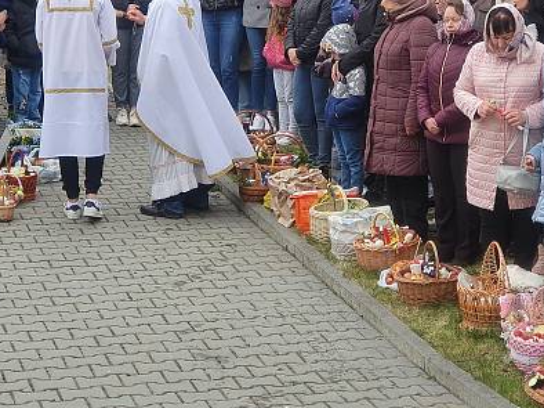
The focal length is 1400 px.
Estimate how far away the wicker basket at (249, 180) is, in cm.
1154.7
